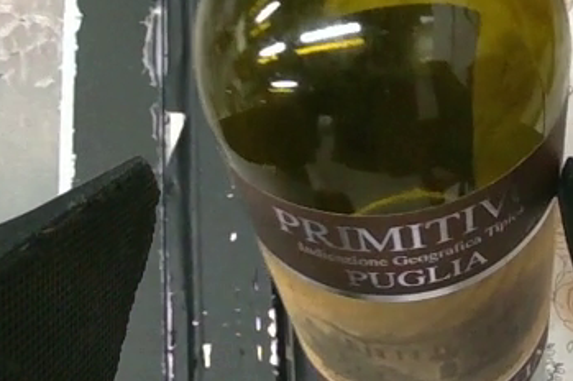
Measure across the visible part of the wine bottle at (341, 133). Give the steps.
True span ≈ 6.5 cm
Endpoints: (217, 133), (562, 133)
Span in the image = 562 - 217 = 345 px
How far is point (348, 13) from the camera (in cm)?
11.1
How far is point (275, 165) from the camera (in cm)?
12.3
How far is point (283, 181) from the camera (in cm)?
12.4
